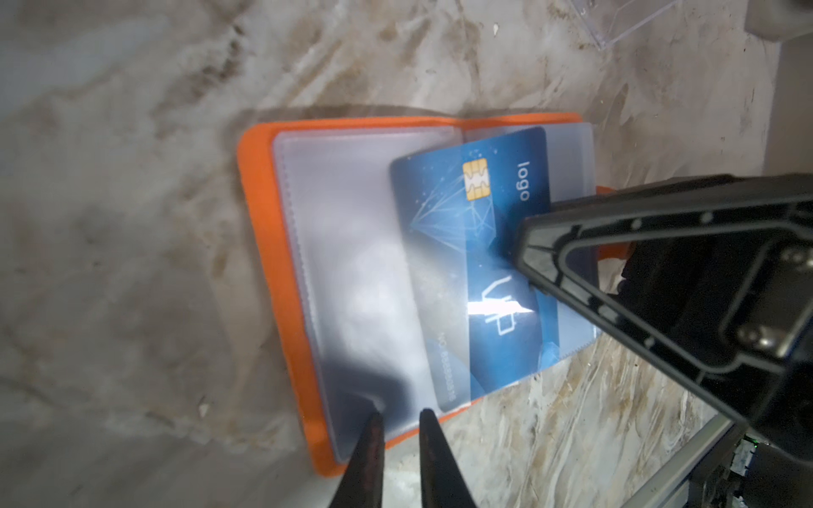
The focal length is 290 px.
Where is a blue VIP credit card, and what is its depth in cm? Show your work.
Position in the image: (467, 191)
Edge pixels: (466, 144), (511, 383)
Size in the image = √((511 - 466)² + (383 - 144)²) = 243 px
Actual size ≈ 8.2 cm
Distance = focal length × actual size / size in the image = 290 × 8.2 / 243 = 9.8 cm
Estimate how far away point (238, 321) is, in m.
0.079
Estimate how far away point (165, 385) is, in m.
0.073
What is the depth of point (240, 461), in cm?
8.3
